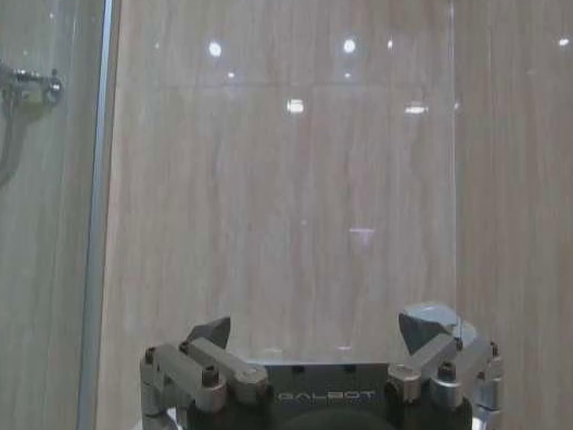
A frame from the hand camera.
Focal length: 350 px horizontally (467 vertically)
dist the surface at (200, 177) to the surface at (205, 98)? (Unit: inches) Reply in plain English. A straight line from the surface at (200, 177) to the surface at (205, 98) would be 7.7 in long.
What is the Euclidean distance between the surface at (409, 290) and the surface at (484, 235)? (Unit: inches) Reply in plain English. The 3D distance between the surface at (409, 290) and the surface at (484, 235) comes to 8.8 in.
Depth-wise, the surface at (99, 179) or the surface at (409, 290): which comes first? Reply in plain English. Of the surface at (99, 179) and the surface at (409, 290), the one in front from the camera's view is the surface at (409, 290).
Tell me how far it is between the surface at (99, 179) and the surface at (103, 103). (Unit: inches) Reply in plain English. The actual distance between the surface at (99, 179) and the surface at (103, 103) is close to 7.4 in.
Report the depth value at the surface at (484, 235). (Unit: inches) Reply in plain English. From the viewpoint of this photo, the surface at (484, 235) is 31.7 in away.
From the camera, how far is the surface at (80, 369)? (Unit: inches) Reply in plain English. In this image, the depth of the surface at (80, 369) is roughly 42.1 in.
